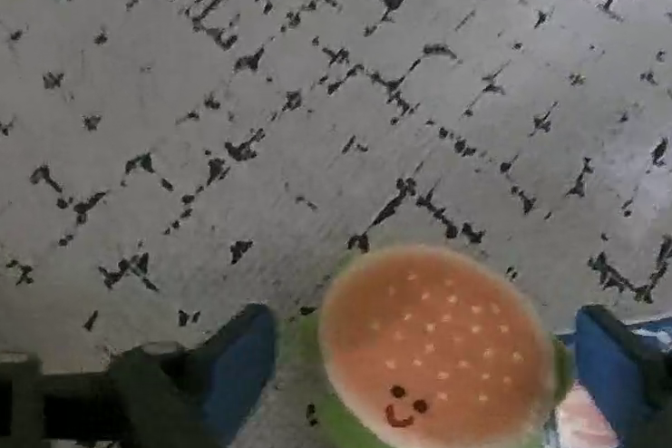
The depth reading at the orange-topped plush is 14.3 cm.
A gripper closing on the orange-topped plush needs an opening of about 5.7 cm.
